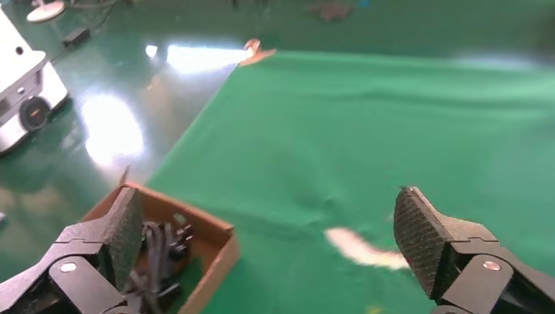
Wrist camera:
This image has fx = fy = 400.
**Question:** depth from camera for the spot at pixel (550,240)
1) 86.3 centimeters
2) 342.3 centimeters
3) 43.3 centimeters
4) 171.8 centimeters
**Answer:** 3

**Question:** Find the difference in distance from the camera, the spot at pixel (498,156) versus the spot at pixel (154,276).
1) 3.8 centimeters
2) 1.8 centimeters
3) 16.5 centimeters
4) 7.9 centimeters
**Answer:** 4

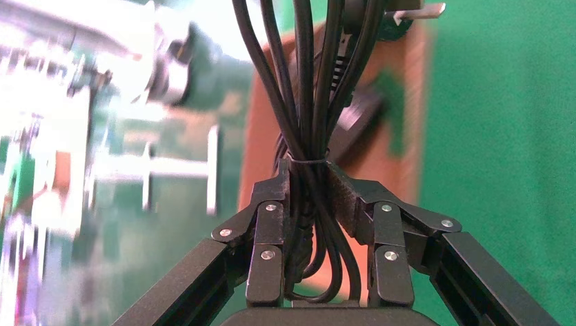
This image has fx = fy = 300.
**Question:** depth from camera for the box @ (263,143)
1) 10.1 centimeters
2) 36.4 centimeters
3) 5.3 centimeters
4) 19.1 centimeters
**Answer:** 2

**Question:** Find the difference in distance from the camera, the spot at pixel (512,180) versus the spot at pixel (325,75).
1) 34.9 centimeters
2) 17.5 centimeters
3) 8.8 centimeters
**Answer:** 3

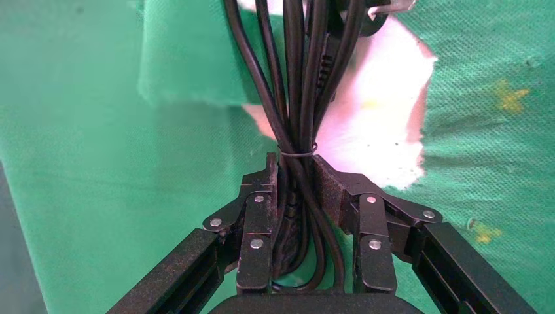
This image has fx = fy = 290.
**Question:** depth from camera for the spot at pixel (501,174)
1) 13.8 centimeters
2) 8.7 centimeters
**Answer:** 1

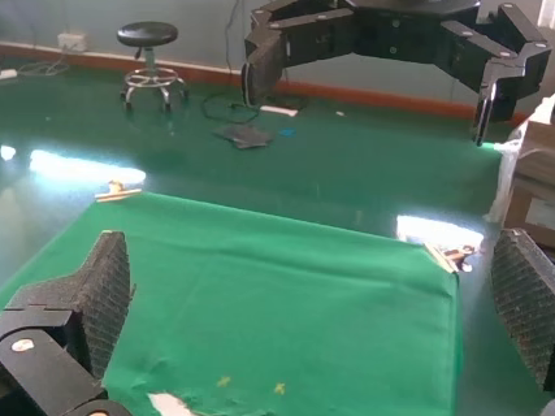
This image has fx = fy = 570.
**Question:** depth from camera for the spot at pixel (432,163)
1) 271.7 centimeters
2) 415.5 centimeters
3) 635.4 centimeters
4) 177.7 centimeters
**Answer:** 1

